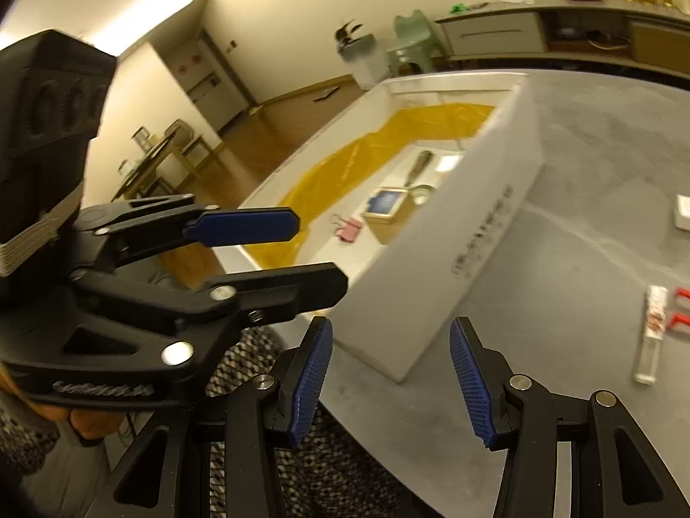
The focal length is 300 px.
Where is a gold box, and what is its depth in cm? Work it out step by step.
Location: (389, 207)
Edges: (372, 231), (403, 188)
Apparent size = sqrt((403 - 372)^2 + (231 - 188)^2) = 53 px
Physical size ≈ 6.0 cm
Depth = focal length * physical size / apparent size = 300 * 6.0 / 53 = 34.0 cm
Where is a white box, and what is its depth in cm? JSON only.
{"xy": [409, 284], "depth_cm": 20.1}
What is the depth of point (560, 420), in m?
0.063
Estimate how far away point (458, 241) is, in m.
0.227
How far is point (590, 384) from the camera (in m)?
0.170
